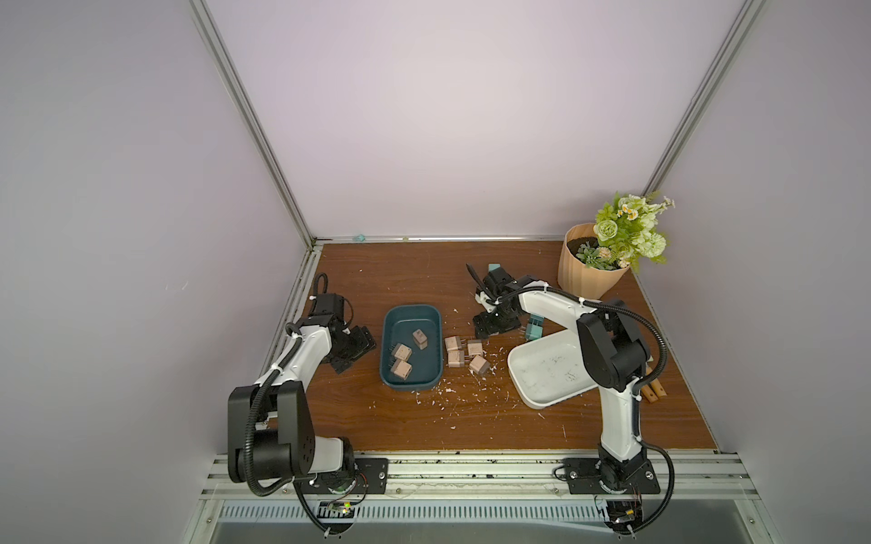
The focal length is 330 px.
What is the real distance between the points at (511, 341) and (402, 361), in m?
0.323
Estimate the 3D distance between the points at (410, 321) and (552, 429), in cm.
48.1
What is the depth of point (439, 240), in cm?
127.5
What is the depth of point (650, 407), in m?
0.845
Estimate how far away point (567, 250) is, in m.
0.956
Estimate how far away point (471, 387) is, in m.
0.882
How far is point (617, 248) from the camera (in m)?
0.854
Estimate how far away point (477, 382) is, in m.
0.891
